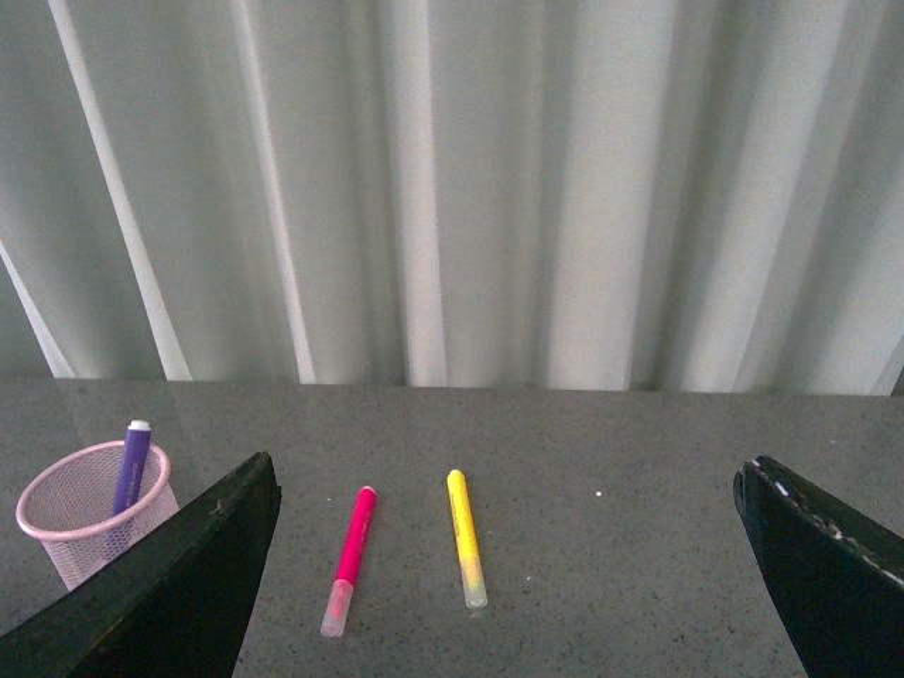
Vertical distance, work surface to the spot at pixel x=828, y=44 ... 34.9 cm
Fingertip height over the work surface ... 28.7 cm
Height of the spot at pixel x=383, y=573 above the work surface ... 0.0 cm
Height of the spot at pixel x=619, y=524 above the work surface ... 0.0 cm
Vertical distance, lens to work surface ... 35.5 cm
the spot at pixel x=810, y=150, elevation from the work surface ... 26.5 cm
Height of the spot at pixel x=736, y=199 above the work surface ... 21.7 cm
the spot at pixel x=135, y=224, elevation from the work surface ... 20.1 cm
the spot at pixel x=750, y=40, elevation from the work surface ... 35.2 cm
